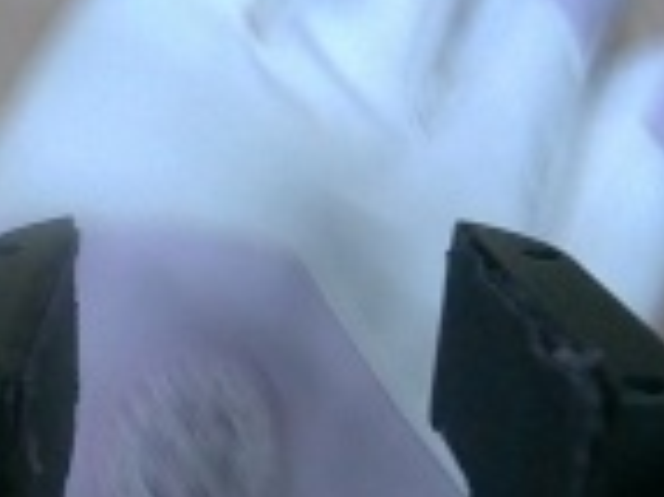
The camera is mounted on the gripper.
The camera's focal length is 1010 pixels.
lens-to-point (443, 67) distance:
6 inches
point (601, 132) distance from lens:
7 inches
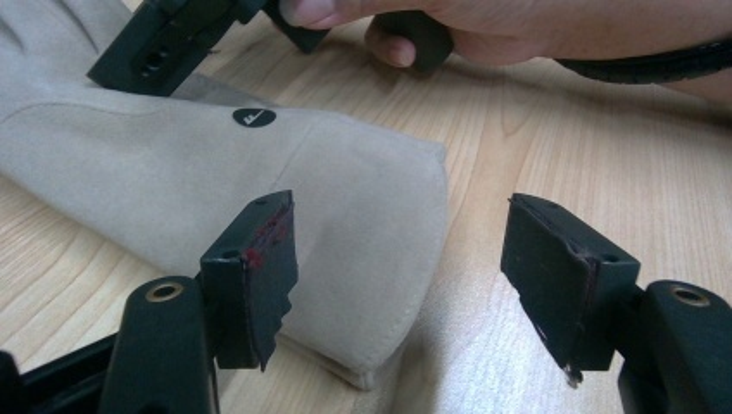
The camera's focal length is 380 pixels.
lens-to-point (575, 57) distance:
7 inches
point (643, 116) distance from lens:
8 inches
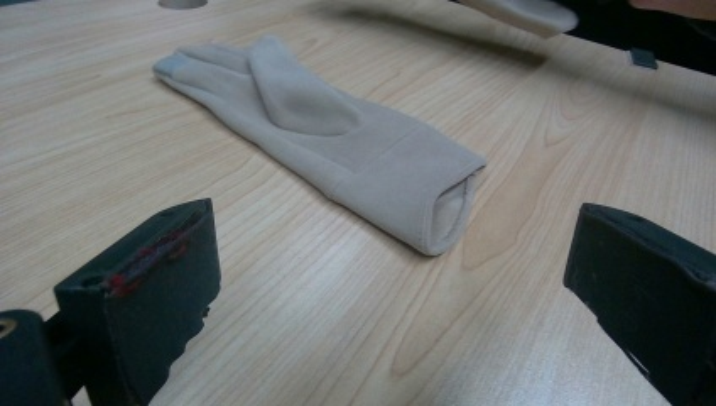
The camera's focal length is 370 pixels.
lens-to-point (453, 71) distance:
12 inches
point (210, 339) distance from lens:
5 inches
